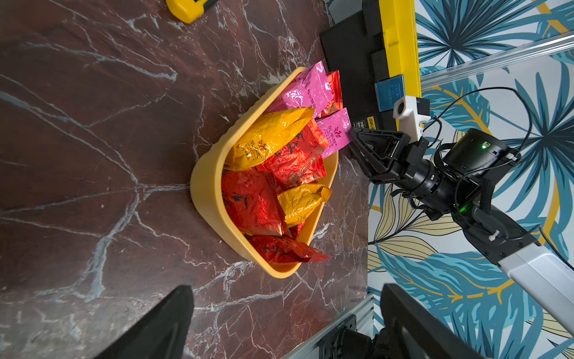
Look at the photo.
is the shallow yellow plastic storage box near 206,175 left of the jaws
yep
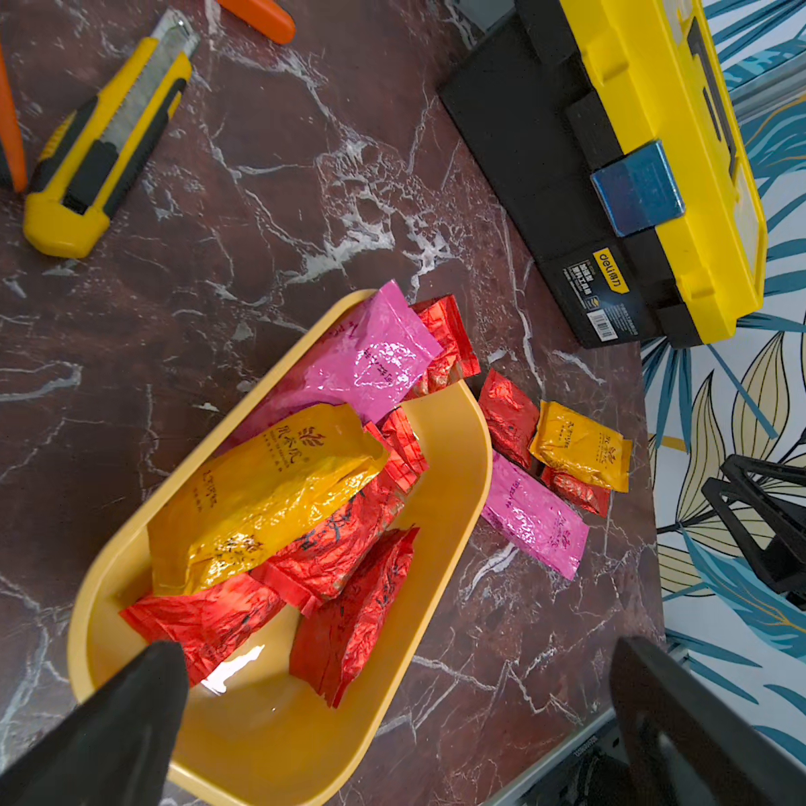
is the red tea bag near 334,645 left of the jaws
yep
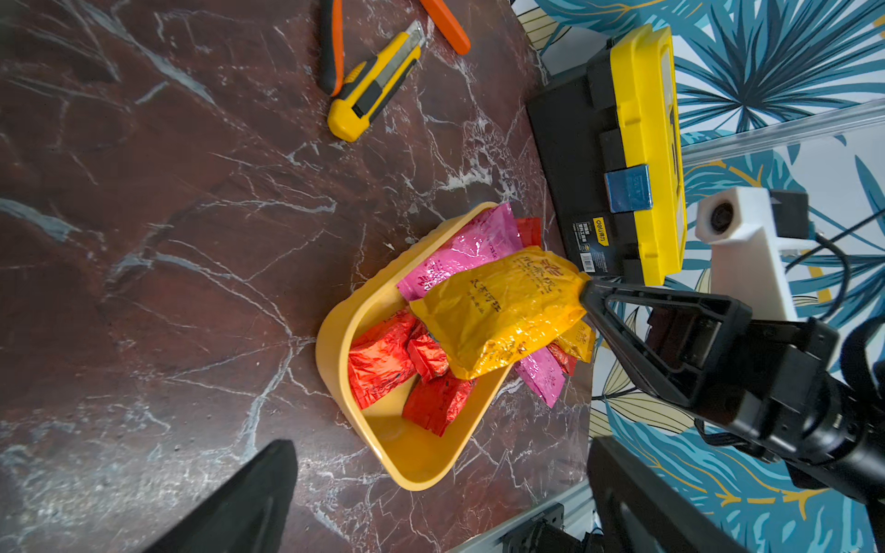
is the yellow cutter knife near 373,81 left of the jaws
yep
